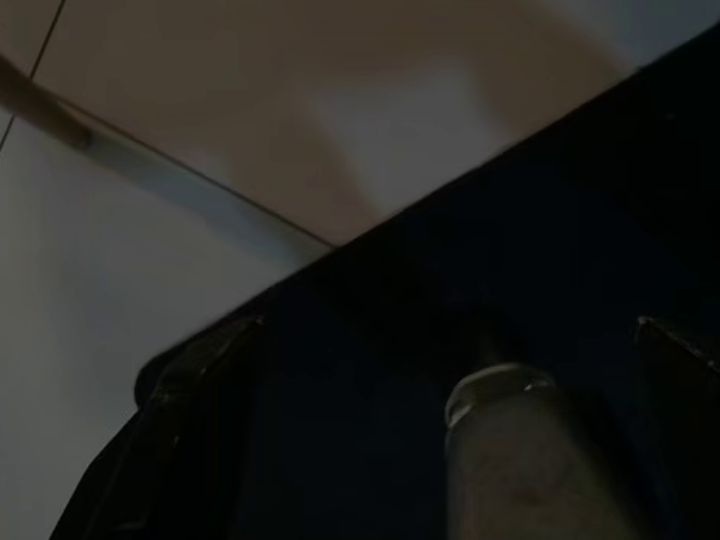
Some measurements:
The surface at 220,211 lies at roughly 0.570 meters from the camera.
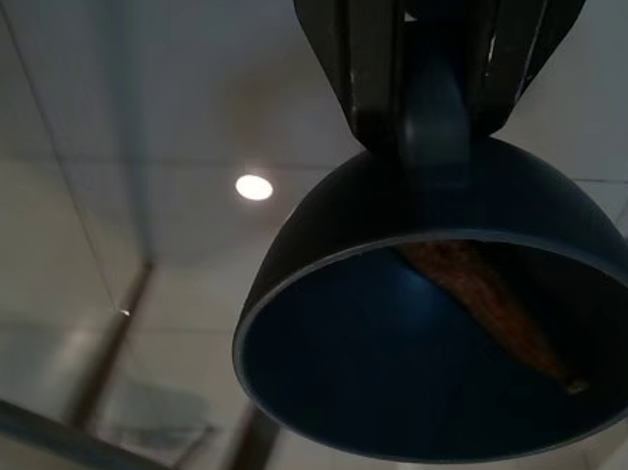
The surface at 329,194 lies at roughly 0.095 meters from the camera.
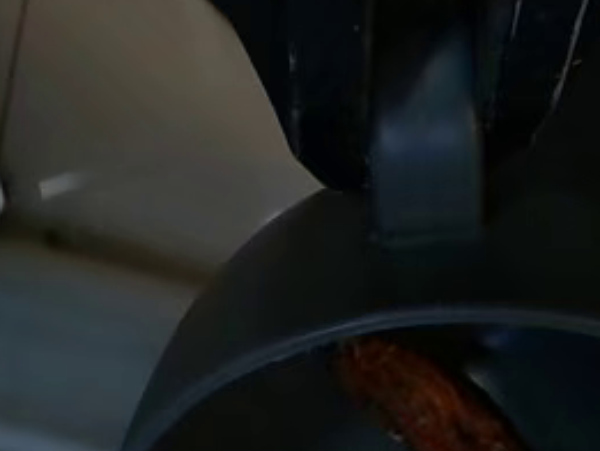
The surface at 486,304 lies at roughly 0.078 meters from the camera.
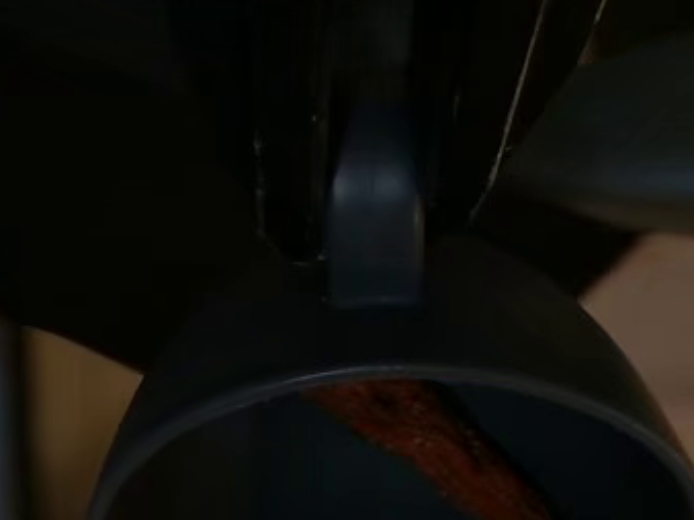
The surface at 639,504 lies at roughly 0.125 meters from the camera.
